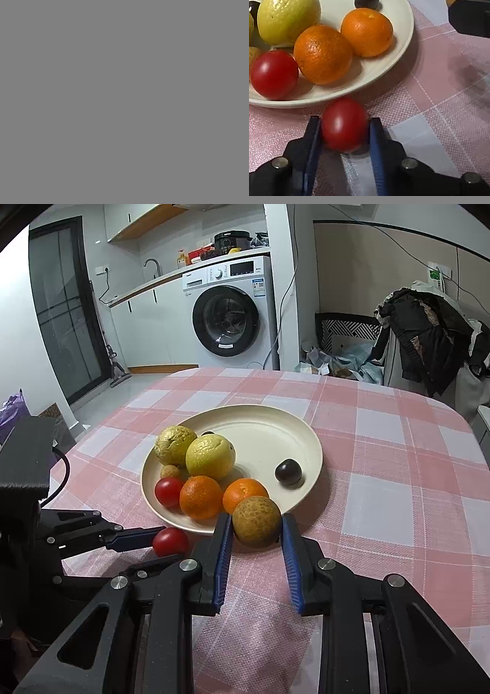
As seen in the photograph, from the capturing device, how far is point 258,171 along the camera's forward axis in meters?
0.072

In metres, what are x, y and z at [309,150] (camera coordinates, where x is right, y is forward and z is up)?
(-0.027, 0.091, -0.025)

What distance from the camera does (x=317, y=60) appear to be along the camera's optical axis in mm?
121

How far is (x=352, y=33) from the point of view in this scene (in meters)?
0.144

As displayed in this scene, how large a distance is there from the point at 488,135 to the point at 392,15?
13.6 cm

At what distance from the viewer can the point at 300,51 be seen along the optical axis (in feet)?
0.402

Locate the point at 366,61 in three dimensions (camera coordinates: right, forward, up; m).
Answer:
(-0.003, 0.161, 0.029)

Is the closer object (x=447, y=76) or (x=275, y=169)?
(x=275, y=169)

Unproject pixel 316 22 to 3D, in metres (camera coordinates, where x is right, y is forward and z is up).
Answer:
(-0.039, 0.145, 0.056)

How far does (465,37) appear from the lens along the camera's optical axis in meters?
0.203

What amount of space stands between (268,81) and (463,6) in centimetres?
11.5

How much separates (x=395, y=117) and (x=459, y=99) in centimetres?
5.8

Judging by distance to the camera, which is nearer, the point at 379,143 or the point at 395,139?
the point at 379,143

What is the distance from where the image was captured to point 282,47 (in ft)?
0.512

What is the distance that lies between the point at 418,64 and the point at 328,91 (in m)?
0.079

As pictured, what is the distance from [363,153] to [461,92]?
0.094 meters

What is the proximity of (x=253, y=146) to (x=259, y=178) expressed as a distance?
59mm

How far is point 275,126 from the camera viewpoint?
12.8cm

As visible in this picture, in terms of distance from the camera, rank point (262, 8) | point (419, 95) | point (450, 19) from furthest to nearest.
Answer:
1. point (419, 95)
2. point (262, 8)
3. point (450, 19)

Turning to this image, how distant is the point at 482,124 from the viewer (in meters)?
0.149

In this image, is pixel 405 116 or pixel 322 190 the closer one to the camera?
pixel 322 190

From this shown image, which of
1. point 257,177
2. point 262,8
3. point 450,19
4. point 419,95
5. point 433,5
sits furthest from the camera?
point 433,5

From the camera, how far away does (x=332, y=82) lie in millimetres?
146
